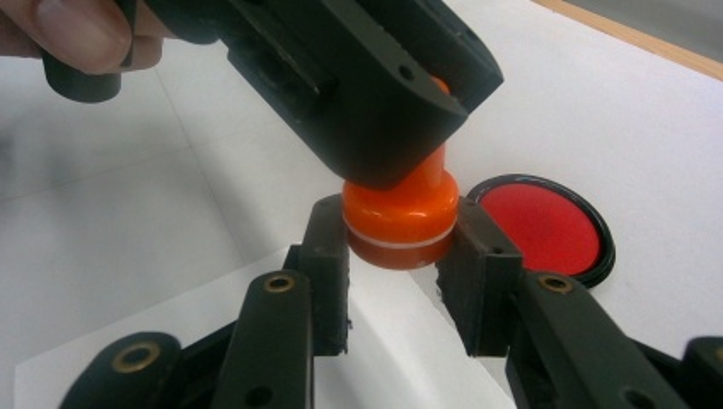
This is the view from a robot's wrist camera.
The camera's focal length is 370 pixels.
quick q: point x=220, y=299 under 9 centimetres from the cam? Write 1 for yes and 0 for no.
0
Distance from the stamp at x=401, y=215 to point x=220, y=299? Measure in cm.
11 centimetres.
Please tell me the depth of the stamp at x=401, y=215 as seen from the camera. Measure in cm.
7 centimetres.
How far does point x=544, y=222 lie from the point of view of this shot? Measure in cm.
17 centimetres.
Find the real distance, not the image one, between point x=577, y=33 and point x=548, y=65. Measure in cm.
8 centimetres.
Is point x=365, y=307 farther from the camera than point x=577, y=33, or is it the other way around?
Point x=577, y=33.
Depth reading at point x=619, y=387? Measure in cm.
5 centimetres.
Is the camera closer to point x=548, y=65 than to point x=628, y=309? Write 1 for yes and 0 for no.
0
